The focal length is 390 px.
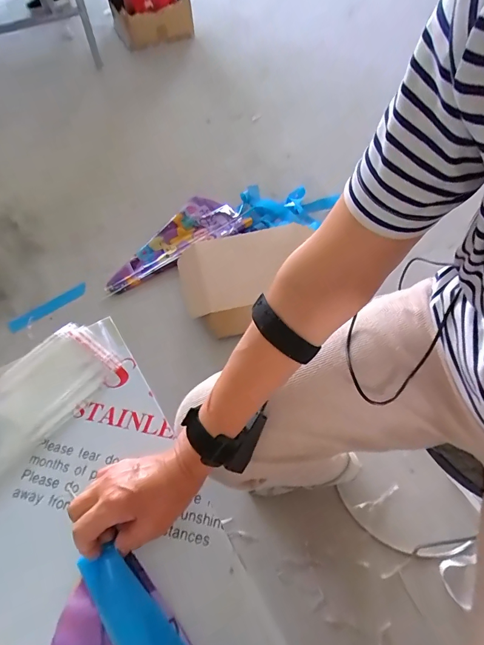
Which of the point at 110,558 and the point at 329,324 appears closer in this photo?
the point at 329,324

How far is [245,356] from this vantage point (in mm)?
358

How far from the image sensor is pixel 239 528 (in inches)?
31.83

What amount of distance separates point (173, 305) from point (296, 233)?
0.454m

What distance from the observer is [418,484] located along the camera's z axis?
2.700ft

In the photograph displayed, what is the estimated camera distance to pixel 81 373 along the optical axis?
1.650 ft

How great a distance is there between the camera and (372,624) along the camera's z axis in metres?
0.706

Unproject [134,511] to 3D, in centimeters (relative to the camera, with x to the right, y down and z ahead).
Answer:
(-10.1, 17.8, 36.2)

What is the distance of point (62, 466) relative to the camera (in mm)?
445

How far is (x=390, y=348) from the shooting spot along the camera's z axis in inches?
17.07

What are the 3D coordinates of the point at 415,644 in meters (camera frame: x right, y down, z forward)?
(0.304, 0.562, 0.673)

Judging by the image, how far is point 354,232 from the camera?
29.3cm

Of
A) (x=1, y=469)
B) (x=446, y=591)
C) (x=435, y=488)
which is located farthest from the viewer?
(x=435, y=488)

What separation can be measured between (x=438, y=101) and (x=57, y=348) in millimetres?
497

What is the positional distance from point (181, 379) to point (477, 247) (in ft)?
4.124

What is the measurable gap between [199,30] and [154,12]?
1.116 ft

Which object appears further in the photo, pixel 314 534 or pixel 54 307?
pixel 54 307

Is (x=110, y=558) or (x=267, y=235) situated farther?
(x=267, y=235)

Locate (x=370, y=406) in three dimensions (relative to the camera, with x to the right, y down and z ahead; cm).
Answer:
(14.1, 9.2, 42.3)

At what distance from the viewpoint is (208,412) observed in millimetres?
372

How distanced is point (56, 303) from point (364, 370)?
0.955 metres

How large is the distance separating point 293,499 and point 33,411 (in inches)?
23.94

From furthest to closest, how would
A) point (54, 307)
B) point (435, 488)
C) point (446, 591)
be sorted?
1. point (54, 307)
2. point (435, 488)
3. point (446, 591)
